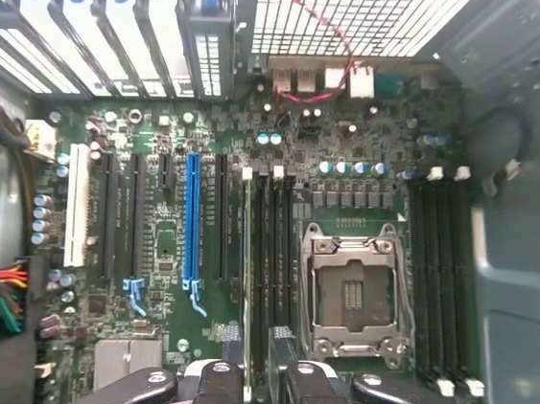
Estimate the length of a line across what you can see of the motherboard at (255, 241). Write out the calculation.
True span ~ 29.5 cm
Endpoints: (49, 253), (450, 230)
Apparent span = sqrt((450 - 49)**2 + (253 - 230)**2) = 402 px
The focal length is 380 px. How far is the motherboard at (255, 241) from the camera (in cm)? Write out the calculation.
Depth = focal length * true span / apparent span = 380 * 29.5 / 402 = 27.9 cm
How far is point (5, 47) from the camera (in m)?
0.21
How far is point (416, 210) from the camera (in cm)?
28.0
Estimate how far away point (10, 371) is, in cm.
21.4
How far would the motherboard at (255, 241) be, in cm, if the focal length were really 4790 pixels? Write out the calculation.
Depth = focal length * true span / apparent span = 4790 * 29.5 / 402 = 351.5 cm
